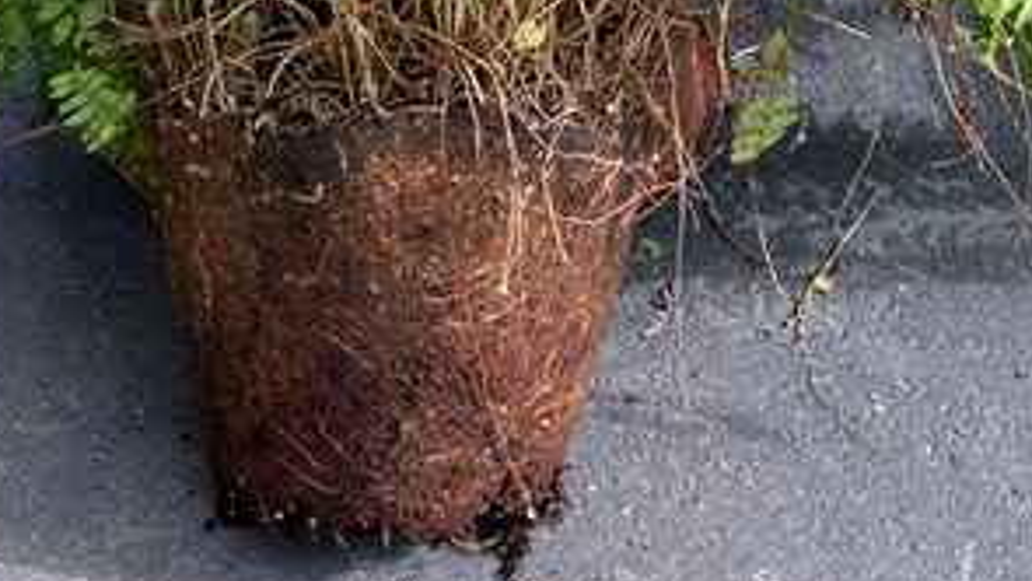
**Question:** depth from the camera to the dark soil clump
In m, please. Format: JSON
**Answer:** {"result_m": 1.73}

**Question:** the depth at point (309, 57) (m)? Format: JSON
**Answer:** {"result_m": 1.71}

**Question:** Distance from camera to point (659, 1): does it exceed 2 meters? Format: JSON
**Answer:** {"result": false}

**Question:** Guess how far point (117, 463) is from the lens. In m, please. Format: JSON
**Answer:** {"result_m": 1.83}

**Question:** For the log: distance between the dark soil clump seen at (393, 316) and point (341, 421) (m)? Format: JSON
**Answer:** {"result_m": 0.07}

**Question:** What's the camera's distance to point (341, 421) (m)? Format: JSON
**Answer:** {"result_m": 1.76}

